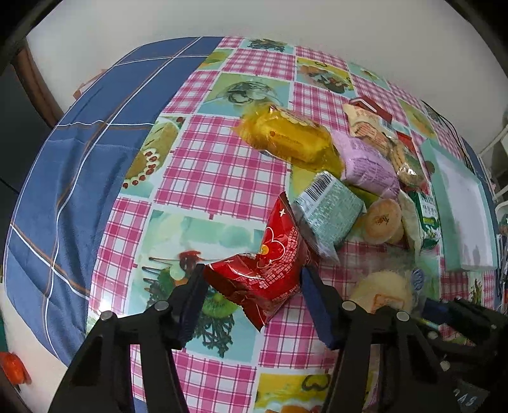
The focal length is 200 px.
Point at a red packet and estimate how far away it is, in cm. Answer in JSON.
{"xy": [258, 281], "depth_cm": 11.2}
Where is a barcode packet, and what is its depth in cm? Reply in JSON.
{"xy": [327, 210], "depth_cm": 15.1}
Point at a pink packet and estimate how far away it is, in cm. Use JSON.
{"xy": [369, 171], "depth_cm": 16.0}
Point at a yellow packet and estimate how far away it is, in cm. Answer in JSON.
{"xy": [270, 128], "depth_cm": 16.2}
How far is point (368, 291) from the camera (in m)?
0.111
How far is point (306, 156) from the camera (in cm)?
17.0
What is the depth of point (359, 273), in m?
0.161
